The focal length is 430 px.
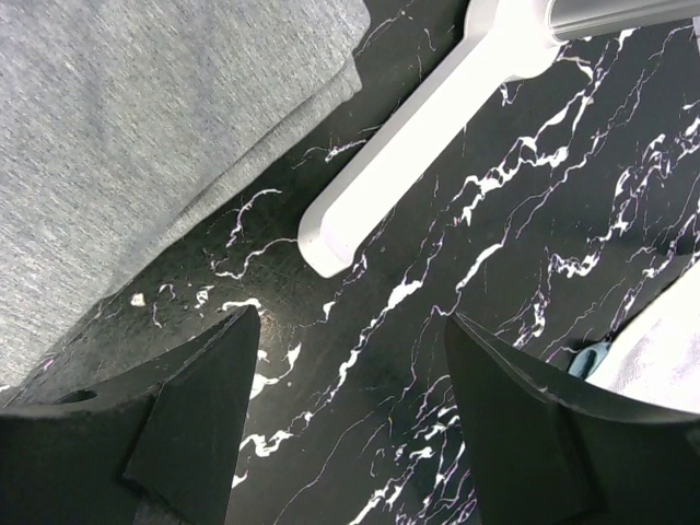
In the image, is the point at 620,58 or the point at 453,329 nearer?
the point at 453,329

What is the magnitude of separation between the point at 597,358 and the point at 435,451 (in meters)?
0.18

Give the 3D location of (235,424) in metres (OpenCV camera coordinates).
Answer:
(-0.034, 0.045, 0.121)

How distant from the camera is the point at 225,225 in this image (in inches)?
8.55

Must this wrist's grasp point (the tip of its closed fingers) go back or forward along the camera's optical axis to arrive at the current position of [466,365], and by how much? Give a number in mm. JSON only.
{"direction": "back", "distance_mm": 27}

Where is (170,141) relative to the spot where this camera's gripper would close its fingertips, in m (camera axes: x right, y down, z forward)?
(-0.067, -0.066, 0.010)

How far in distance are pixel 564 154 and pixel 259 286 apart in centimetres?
24.9

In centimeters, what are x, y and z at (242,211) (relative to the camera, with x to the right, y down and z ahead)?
(-5.7, -2.8, 22.0)

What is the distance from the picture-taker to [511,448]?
0.286 ft

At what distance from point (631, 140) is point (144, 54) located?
0.37 metres

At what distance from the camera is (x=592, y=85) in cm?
31.9

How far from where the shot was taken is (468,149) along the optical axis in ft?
0.91

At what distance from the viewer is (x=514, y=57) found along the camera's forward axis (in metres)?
0.24

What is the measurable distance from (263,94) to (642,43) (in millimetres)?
329

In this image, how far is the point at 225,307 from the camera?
0.23 m

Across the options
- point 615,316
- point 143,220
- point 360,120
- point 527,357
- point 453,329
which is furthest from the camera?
point 615,316

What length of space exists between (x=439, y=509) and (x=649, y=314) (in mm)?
285

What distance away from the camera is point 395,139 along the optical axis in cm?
22.7

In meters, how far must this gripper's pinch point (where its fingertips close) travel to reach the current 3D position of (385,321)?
0.13

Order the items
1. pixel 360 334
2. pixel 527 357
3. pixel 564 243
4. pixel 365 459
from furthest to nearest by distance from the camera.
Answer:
pixel 564 243 → pixel 365 459 → pixel 360 334 → pixel 527 357

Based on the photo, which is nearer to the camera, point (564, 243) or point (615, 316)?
point (564, 243)

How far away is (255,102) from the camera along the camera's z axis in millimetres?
173

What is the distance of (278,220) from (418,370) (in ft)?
0.49

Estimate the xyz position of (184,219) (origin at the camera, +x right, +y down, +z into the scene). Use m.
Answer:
(-0.076, -0.021, 0.191)

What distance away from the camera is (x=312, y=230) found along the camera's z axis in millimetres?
216

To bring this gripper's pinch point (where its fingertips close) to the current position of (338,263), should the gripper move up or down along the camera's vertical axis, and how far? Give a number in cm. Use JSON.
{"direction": "up", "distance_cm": 2.2}

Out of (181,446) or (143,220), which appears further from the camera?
(143,220)
